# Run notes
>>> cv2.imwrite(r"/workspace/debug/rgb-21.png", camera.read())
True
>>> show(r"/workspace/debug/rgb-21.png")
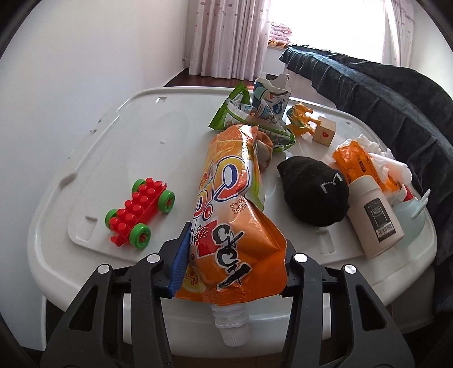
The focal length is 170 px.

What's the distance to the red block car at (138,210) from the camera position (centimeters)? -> approx. 11.9 cm
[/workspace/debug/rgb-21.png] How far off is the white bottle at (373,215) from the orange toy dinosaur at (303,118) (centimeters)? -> approx. 18.4 cm
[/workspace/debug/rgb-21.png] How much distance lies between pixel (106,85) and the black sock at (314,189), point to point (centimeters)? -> approx. 77.5 cm
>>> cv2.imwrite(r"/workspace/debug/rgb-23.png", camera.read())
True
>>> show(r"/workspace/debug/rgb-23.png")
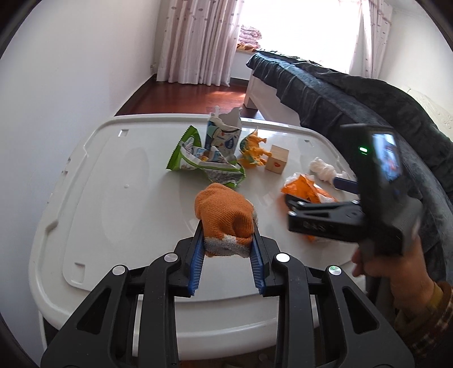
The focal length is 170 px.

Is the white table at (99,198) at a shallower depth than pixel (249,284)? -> no
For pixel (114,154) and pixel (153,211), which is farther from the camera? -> pixel (114,154)
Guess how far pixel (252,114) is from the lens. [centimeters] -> approx. 130.4 cm
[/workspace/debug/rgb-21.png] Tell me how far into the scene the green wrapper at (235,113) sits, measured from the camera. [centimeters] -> approx. 20.3 cm
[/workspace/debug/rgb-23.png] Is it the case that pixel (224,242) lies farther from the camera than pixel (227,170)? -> no
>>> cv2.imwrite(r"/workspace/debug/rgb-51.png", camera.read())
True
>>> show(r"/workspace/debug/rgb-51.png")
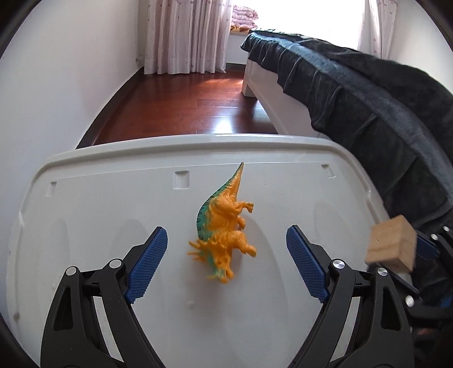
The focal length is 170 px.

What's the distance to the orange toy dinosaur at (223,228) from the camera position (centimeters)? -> approx. 14.5 cm
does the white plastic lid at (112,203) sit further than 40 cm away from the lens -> no
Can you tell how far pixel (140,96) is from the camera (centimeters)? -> approx. 108.1 cm
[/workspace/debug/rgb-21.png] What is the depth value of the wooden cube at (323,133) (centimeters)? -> approx. 25.0 cm
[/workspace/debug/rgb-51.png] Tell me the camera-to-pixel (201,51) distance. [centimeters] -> approx. 124.0 cm
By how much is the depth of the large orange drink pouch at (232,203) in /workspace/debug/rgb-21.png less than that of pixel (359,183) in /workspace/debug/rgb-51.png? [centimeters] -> 15.2 cm
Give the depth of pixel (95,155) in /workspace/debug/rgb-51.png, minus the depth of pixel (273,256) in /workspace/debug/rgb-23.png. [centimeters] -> 12.9 cm
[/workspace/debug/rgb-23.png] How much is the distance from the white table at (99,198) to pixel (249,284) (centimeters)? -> approx. 23.3 cm
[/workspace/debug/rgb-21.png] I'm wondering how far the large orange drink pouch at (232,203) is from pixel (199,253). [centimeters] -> approx. 3.3 cm
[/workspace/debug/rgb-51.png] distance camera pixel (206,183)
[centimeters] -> approx. 20.8 cm
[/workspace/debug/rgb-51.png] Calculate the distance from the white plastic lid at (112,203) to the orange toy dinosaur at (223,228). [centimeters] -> approx. 13.8 cm
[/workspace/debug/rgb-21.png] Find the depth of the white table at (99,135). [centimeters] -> approx. 20.9 cm
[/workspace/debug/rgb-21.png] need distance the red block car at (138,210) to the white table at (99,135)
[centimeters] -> approx. 18.6 cm
